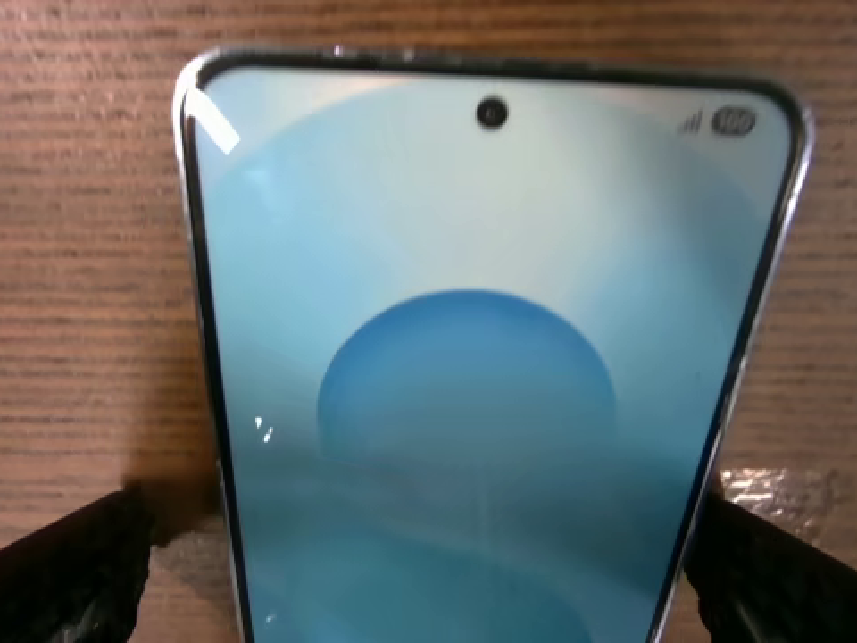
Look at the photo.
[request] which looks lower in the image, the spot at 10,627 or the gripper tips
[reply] the spot at 10,627
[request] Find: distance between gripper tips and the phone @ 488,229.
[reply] approx. 52 mm
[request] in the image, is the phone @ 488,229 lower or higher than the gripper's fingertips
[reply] higher
